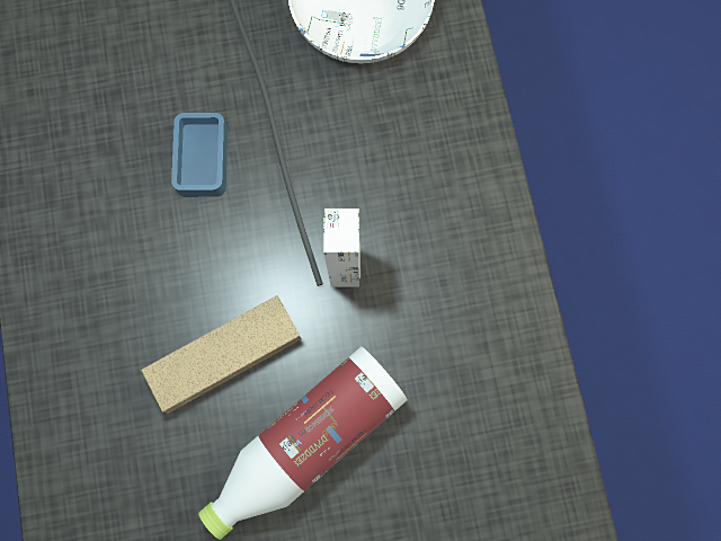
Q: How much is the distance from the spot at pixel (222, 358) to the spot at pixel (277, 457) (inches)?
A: 4.3 inches
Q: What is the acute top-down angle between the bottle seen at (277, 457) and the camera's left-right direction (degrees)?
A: 41 deg
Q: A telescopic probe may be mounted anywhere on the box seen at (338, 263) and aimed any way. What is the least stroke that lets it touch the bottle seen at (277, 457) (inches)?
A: 2.4 inches
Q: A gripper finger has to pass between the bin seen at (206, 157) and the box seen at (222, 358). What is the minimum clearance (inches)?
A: 4.7 inches
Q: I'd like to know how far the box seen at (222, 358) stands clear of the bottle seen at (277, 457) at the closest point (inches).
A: 1.8 inches
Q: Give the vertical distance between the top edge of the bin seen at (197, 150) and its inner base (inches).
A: 0.7 inches
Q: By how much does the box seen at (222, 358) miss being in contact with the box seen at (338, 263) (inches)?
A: 1.9 inches
